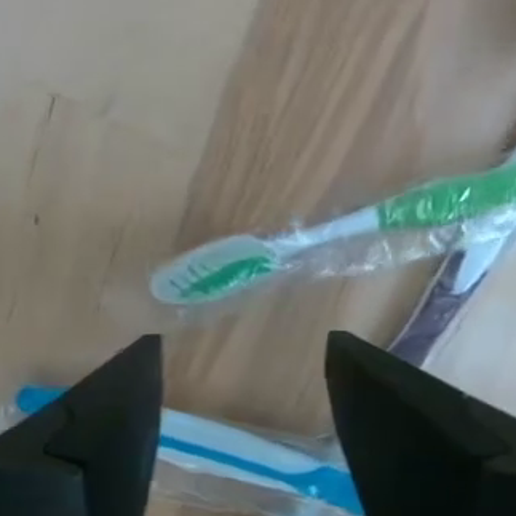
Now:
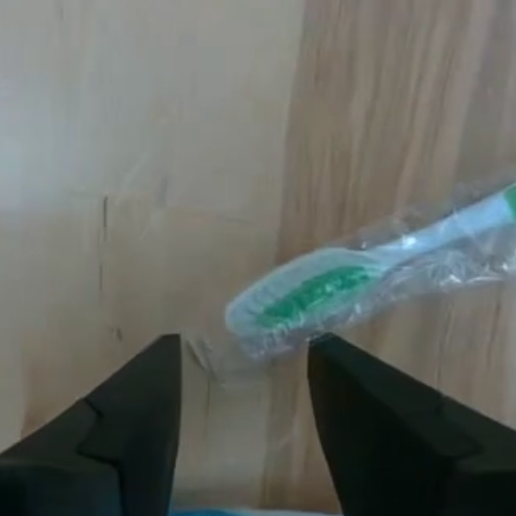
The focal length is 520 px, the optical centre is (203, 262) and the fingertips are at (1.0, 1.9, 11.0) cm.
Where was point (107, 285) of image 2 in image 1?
[37, 174]
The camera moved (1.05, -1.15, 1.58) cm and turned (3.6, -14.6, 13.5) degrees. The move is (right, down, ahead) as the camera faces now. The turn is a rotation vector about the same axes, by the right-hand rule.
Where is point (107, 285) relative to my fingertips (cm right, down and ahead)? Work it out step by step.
Same point in image 1: (37, 174)
Lens distortion: small
Corrected for the turn = (37, 174) rotated by (-3.6, 14.6, -13.5) degrees = (163, 234)
Disparity in x = 163 - 107 = 56 px
Pixels from centre = 163 - 203 = -40 px
Depth = (focal length * move right - pixels from centre * move ahead) / disparity = (520 * 1.05 - (-40) * 1.58) / 56 = (546 - (-63.2)) / 56 = 609.2 / 56 = 10.9 cm
Right of the camera = (x - centre x) * depth / focal length = (107 - 203) * 10.9 / 520 = -2.0 cm
Down from the camera = (y - centre y) * depth / focal length = (285 - 262) * 10.9 / 520 = 0.5 cm
Offset = (right, down, depth) - fingertips = (-2.0, 0.5, 10.9) - (1.0, 1.9, 11.0) = (-3.0, -1.4, -0.1) cm
Between the fingers? maybe
